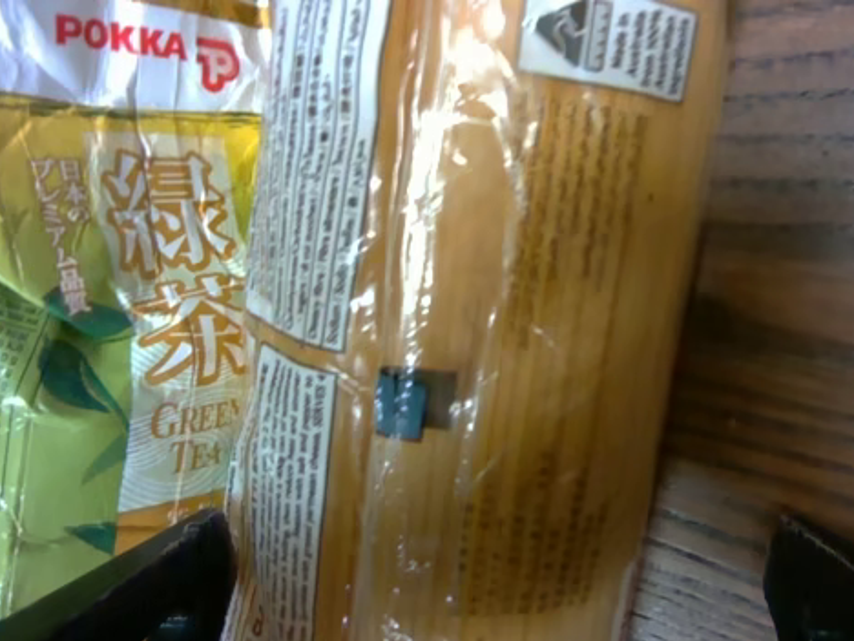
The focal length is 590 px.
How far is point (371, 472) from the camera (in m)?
0.078
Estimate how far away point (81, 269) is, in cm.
9.5
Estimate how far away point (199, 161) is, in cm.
11.2
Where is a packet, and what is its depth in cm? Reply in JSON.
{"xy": [488, 126], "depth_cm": 7.3}
